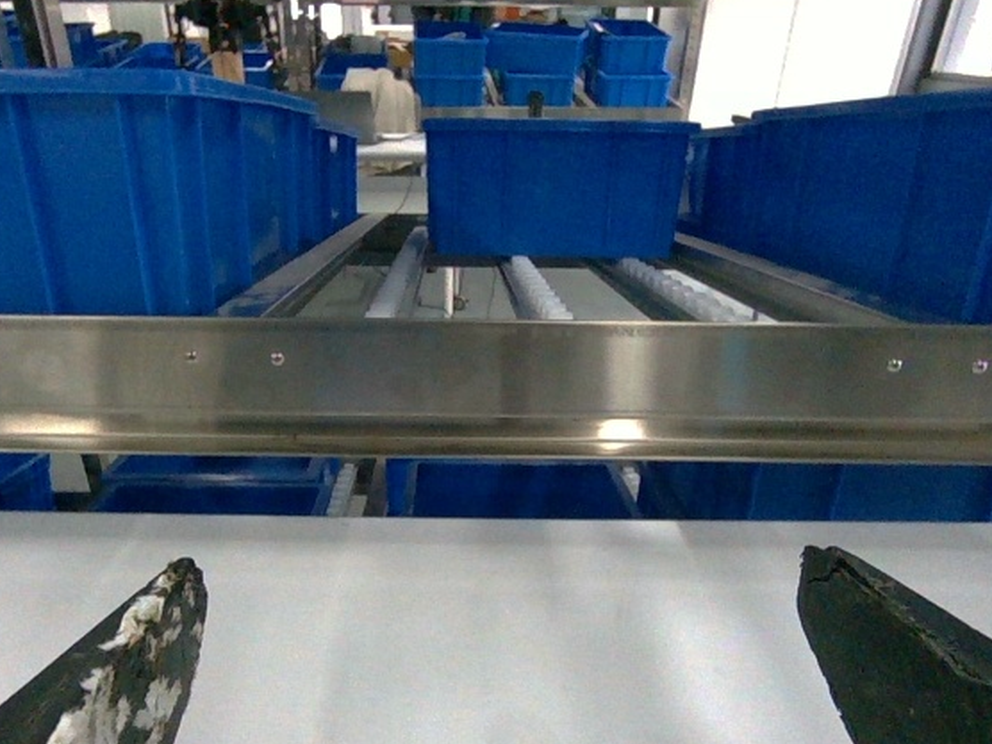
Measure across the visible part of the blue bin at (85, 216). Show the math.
True size ≈ 14.7 cm
Endpoints: (84, 312), (87, 71)
Size in the image = √((87 - 84)² + (312 - 71)²) = 241 px
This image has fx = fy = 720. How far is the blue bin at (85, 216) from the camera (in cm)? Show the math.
Depth = focal length · true size / size in the image = 720 · 14.7 / 241 = 43.9 cm
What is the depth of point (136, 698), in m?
0.079
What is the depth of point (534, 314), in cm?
65.8
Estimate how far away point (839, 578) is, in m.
0.094
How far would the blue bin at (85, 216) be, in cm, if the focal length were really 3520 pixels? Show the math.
Depth = focal length · true size / size in the image = 3520 · 14.7 / 241 = 214.7 cm
